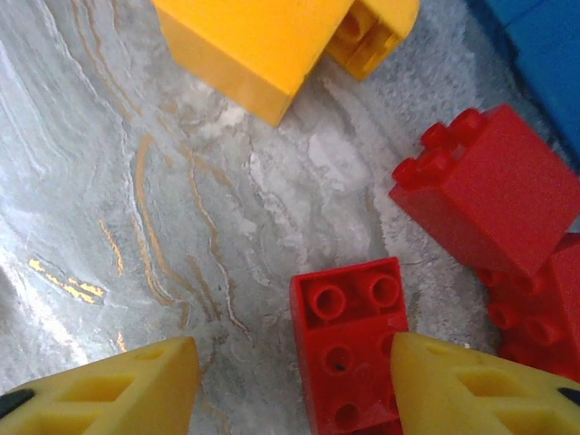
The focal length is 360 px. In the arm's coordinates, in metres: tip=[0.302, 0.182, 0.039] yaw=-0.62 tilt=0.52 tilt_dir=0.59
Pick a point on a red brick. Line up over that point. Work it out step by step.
Red brick: at (349, 335)
Where the gripper would land: (281, 330)
Error right in the image ≈ 0.016 m
Error up in the image ≈ 0.002 m
Image right, in the arm's axes = (cos(yaw), sin(yaw)) = (cos(-0.62), sin(-0.62)) = (0.814, -0.581)
Image up, in the arm's axes = (-sin(yaw), cos(yaw)) = (0.581, 0.814)
Move = error right · image right + error up · image up = 0.016 · (0.814, -0.581) + 0.002 · (0.581, 0.814) = (0.014, -0.008) m
Target = tip + move = (0.302, 0.182) + (0.014, -0.008) = (0.316, 0.174) m
Length of the move = √(0.014² + (-0.008)²) = 0.016 m
Lined up before the move (within 0.02 m)? 0.016 < 0.02, so yes
